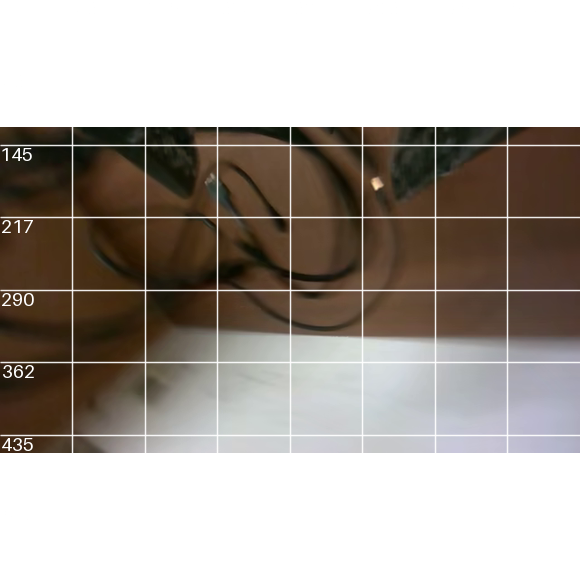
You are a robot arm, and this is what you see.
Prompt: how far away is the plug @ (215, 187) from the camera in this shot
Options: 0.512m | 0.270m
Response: 0.512m

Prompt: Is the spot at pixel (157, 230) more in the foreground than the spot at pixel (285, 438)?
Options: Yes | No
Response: No

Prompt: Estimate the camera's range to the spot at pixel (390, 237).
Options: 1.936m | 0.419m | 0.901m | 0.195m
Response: 0.419m

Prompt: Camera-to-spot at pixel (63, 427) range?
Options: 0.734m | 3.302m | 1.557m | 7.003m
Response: 0.734m

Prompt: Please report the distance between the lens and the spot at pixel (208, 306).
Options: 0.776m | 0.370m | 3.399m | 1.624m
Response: 0.776m

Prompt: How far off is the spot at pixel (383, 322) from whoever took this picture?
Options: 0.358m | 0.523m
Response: 0.523m

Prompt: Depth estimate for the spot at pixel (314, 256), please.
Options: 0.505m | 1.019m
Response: 0.505m

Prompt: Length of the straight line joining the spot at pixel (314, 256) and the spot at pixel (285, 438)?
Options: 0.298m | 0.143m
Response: 0.298m

